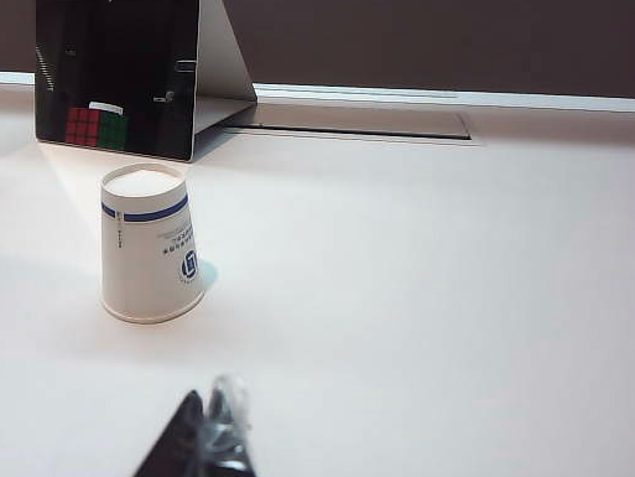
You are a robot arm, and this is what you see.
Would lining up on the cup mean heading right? No
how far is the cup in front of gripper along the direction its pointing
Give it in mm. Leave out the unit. 209
